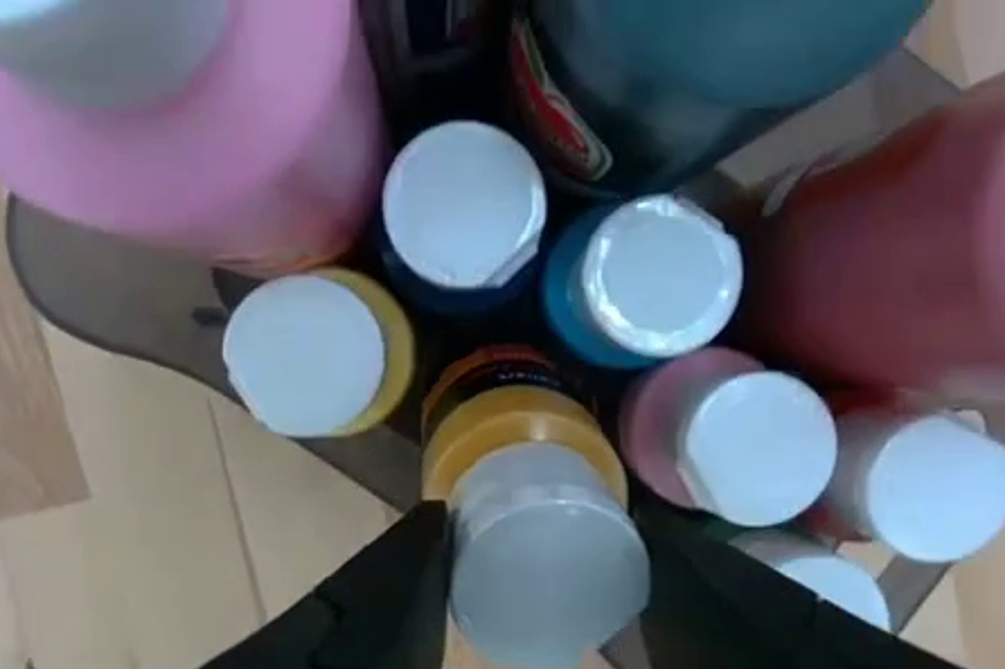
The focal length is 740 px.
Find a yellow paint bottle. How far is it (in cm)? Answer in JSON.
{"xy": [318, 350], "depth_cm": 12.1}
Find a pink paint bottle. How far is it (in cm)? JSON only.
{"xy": [172, 120], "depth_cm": 7.9}
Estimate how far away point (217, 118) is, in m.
0.080
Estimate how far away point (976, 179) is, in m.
0.089
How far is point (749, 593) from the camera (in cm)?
7.5
